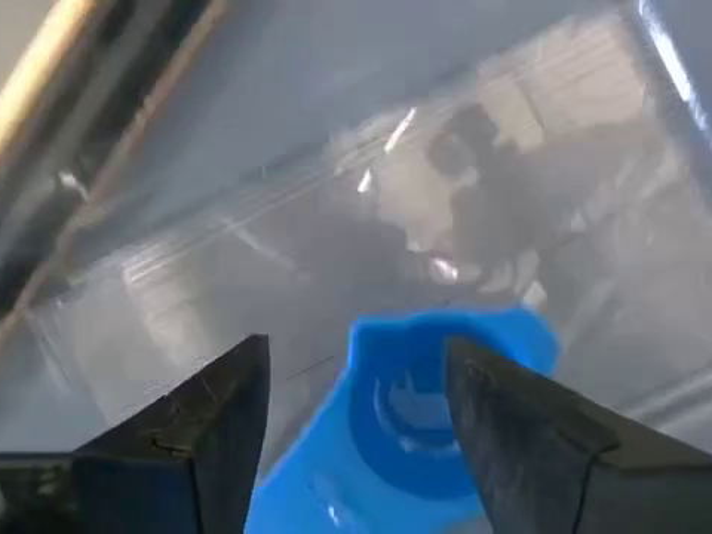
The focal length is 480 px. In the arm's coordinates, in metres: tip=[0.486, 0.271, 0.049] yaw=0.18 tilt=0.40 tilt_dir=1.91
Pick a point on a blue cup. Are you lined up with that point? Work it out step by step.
Blue cup: pixel (429, 408)
Going straight down, the gripper lands at: (356, 343)
Gap right in the picture ~ 0.019 m
Gap up in the picture ~ -0.017 m
Picture right, in the arm's axes = (cos(yaw), sin(yaw)) = (cos(0.18), sin(0.18)) = (0.984, 0.179)
Picture up, in the arm's axes = (-sin(yaw), cos(yaw)) = (-0.179, 0.984)
Move = gap right * picture right + gap up * picture up = 0.019 * (0.984, 0.179) + (-0.017) * (-0.179, 0.984) = (0.022, -0.013) m
New position = tip + move = (0.486, 0.271) + (0.022, -0.013) = (0.508, 0.258) m
Length of the move = sqrt(0.022**2 + (-0.013)**2) = 0.026 m
Lined up (within 0.02 m)? 0.026 >= 0.02, so no
